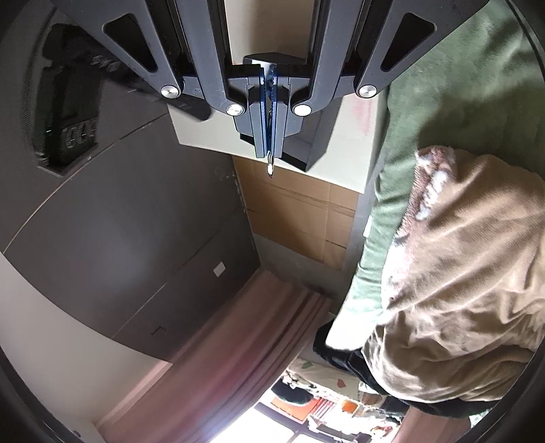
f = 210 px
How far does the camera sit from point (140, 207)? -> The camera depth at point (140, 207) is 76.9 cm.
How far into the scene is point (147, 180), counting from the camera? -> Point (147, 180) lies at roughly 76.7 cm from the camera.
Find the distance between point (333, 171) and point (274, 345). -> A string stretched from point (333, 171) to point (274, 345) would measure 135.5 cm.
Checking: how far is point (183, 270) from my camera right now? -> The z-distance from the camera to point (183, 270) is 108.0 cm.
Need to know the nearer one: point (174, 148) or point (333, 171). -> Of point (174, 148) and point (333, 171), the lower depth value goes to point (333, 171).
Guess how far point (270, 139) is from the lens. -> In camera coordinates, point (270, 139) has a depth of 10.7 cm.
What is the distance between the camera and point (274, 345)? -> The z-distance from the camera to point (274, 345) is 120.0 cm.
